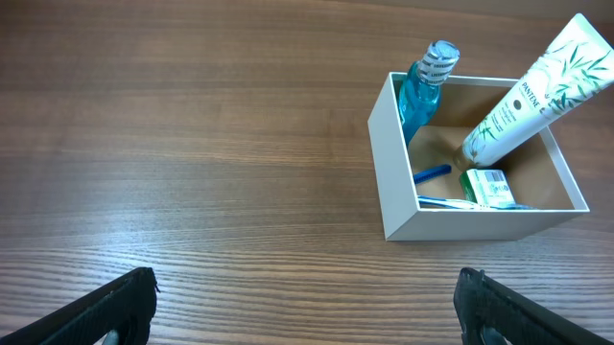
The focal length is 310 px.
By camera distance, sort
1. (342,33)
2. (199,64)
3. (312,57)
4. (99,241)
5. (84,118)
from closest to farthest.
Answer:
(99,241), (84,118), (199,64), (312,57), (342,33)

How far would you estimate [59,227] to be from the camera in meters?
0.354

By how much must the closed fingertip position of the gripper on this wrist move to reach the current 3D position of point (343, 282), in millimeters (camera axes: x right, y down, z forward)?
(43, 91, 262)

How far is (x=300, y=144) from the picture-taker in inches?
17.38

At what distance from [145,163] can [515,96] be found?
1.484 ft

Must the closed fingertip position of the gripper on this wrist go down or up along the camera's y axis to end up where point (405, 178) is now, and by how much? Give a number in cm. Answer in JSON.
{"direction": "up", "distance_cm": 2.8}

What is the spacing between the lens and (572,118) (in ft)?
1.708

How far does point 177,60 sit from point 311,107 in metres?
0.229

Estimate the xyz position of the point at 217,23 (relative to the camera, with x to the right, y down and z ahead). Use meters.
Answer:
(-0.158, -0.264, 0.544)

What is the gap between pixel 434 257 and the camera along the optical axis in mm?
382

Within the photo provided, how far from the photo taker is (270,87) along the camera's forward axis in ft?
1.593

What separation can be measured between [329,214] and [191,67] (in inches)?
12.52

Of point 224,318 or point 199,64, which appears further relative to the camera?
point 199,64

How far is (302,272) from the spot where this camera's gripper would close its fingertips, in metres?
0.275

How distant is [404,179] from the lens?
12.86 inches

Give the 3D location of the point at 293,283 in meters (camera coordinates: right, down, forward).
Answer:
(-0.016, 0.124, 0.352)

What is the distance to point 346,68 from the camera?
1.712 ft

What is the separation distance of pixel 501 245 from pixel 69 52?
0.687m

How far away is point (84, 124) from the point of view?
16.59 inches

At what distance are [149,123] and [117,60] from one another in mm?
139

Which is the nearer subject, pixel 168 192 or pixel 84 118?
pixel 168 192

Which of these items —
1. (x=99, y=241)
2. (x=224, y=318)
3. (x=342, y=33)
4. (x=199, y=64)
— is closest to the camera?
(x=224, y=318)

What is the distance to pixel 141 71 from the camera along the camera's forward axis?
476mm

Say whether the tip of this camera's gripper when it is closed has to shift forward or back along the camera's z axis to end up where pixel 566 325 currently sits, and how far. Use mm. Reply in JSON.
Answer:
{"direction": "back", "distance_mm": 35}

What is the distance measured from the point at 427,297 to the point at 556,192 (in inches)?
7.43

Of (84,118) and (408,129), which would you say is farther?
(84,118)

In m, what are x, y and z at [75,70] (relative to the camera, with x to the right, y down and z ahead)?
(-0.350, -0.155, 0.464)
